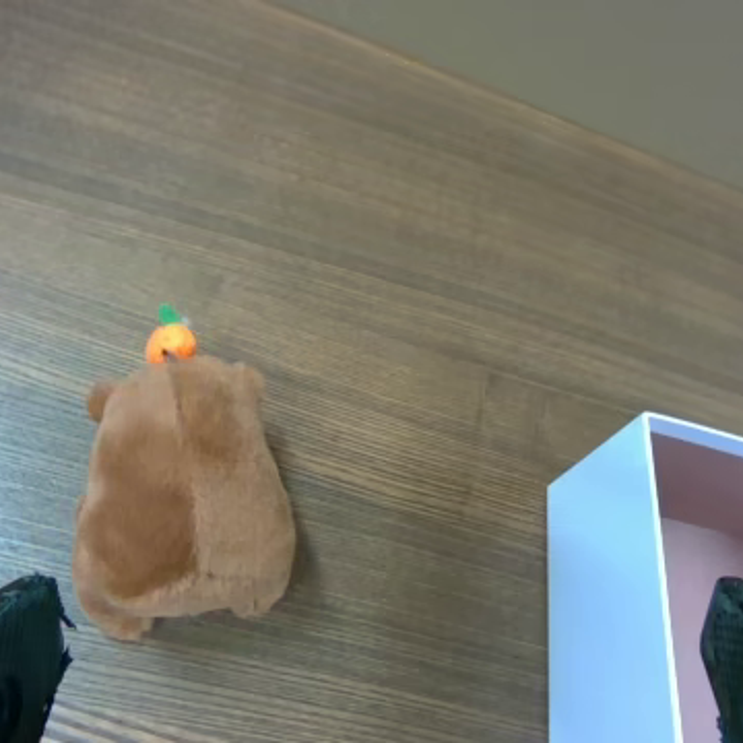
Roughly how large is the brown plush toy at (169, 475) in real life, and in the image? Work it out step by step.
True span ~ 9.3 cm
Endpoints: (149, 367), (195, 614)
Span in the image = sqrt((195 - 149)**2 + (614 - 367)**2) = 251 px
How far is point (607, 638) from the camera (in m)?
0.28
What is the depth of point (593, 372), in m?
0.42
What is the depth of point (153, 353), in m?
0.29
